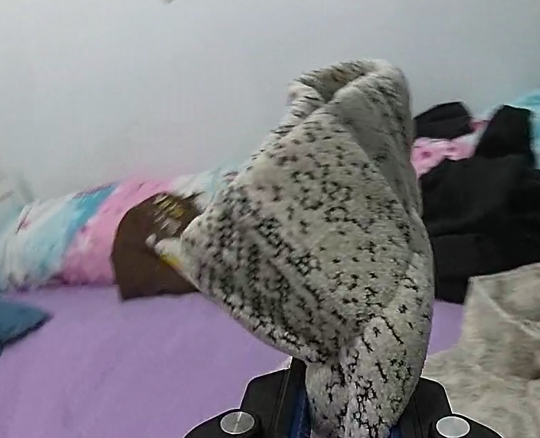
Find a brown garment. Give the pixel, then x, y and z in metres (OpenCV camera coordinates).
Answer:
(149, 237), at (-0.306, 0.043, 1.050)

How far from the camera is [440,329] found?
58.7 centimetres

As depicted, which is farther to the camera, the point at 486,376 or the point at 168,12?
the point at 168,12

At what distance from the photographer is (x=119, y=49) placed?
4.410ft

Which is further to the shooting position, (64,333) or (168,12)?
(168,12)

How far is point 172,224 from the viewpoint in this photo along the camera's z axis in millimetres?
1065

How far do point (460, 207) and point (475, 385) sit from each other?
421mm

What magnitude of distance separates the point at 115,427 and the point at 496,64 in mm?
1382

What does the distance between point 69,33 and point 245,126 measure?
781 mm

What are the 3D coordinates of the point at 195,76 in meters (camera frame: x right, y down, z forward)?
(-0.254, -0.463, 1.339)

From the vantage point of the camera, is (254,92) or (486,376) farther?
(254,92)

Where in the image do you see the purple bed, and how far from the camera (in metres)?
(106, 347), 0.834 metres

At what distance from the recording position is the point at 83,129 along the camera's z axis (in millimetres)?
1478

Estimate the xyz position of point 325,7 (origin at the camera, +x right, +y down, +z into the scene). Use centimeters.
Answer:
(14.6, -64.8, 119.0)

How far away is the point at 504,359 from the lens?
42.6 cm

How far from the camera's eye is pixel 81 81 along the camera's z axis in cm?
141.4

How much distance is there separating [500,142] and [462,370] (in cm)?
64.0

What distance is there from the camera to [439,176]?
2.845ft

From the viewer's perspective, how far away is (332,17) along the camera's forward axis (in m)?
1.20
